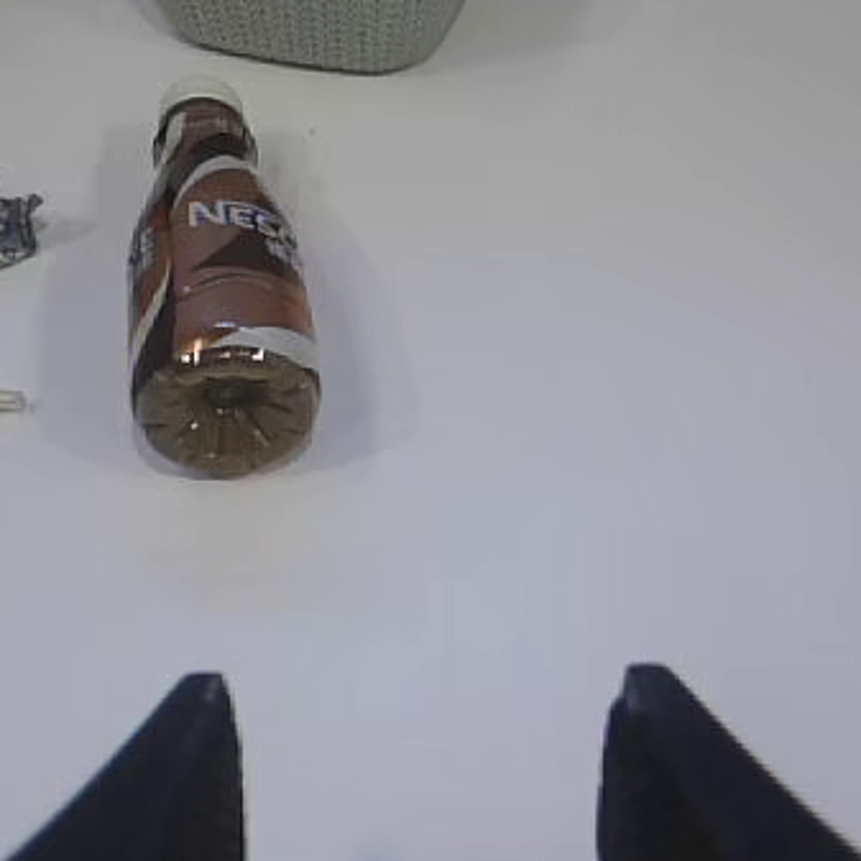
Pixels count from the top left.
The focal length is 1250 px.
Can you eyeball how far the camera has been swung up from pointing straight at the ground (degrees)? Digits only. 39
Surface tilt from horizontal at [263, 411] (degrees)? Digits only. 87
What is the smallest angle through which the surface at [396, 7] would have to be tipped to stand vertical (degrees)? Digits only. 13
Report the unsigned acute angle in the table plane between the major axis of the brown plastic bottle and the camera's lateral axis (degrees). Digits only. 82
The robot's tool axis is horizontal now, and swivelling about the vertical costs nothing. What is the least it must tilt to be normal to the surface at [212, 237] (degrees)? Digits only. 85
